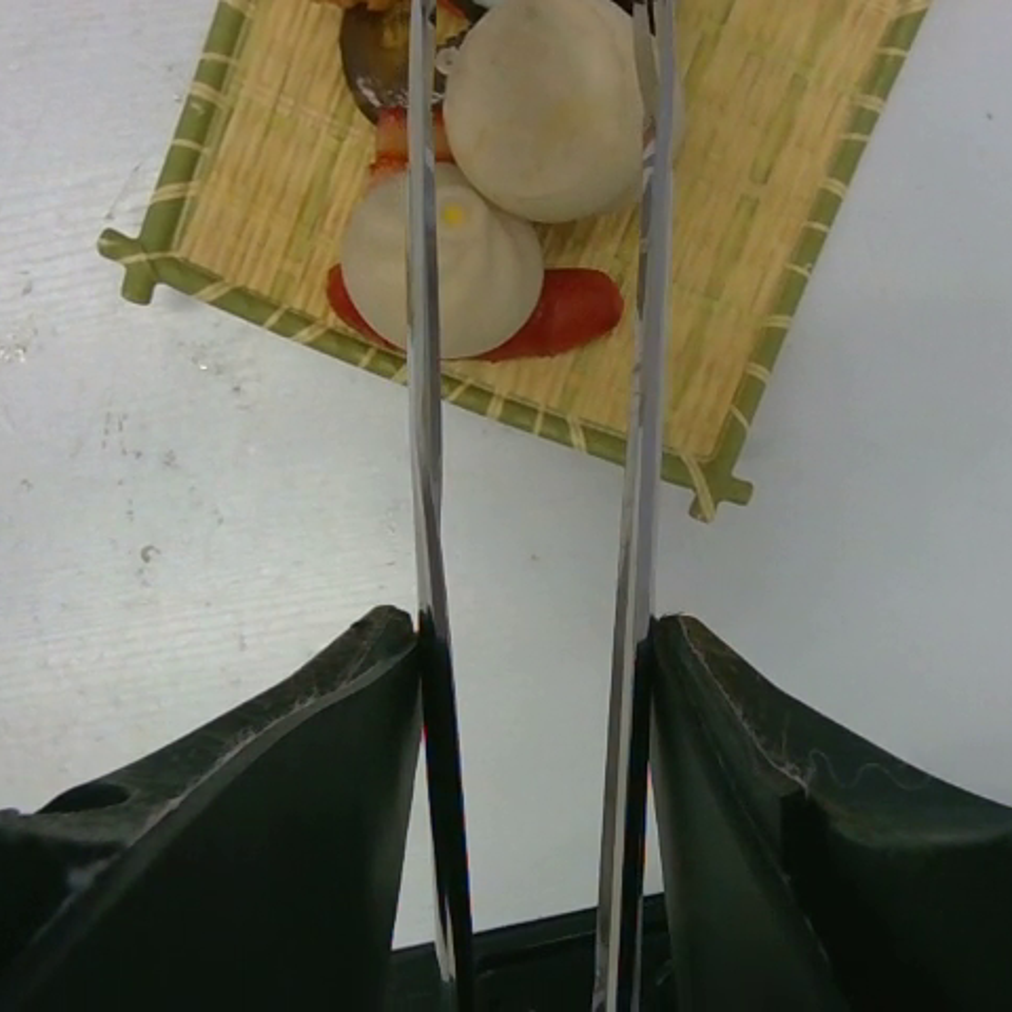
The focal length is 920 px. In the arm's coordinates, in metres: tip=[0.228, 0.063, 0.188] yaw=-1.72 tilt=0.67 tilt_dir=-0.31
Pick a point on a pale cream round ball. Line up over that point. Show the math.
Pale cream round ball: pixel (547, 95)
Spot straight below the gripper: (471, 448)
Gap right in the picture ≈ 0.016 m
Gap up in the picture ≈ 0.103 m
Picture right, in the arm's axes = (cos(yaw), sin(yaw)) = (cos(-1.72), sin(-1.72)) = (-0.149, -0.989)
Picture up, in the arm's axes = (-sin(yaw), cos(yaw)) = (0.989, -0.149)
Move = gap right × picture right + gap up × picture up = 0.016 × (-0.149, -0.989) + 0.103 × (0.989, -0.149) = (0.099, -0.031) m
New position = tip + move = (0.228, 0.063) + (0.099, -0.031) = (0.327, 0.032) m
Distance to move = √(0.099² + (-0.031)²) = 0.104 m
Lined up before the move (within 0.02 m)? 0.104 ≥ 0.02, so no
